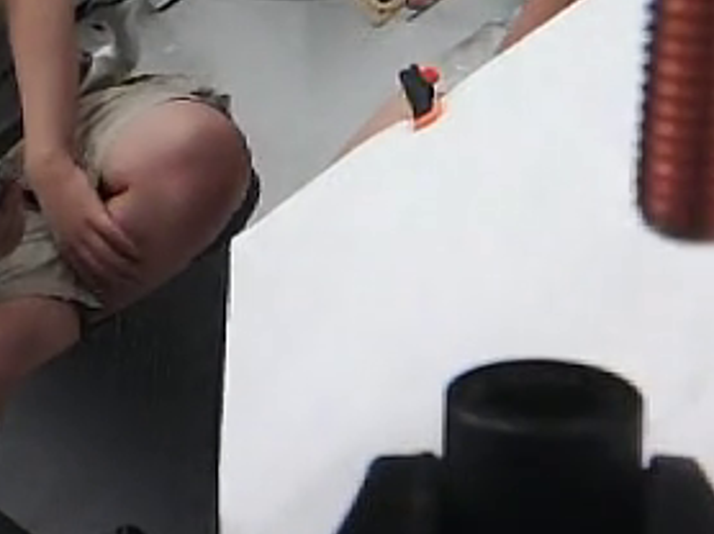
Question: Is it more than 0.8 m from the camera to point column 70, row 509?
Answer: no

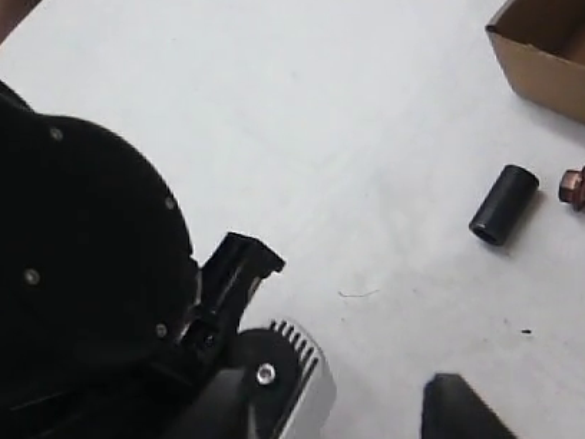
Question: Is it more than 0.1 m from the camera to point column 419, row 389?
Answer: yes

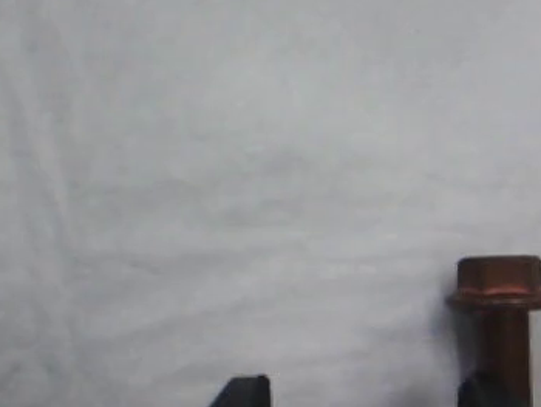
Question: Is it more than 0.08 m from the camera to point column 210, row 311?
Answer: yes

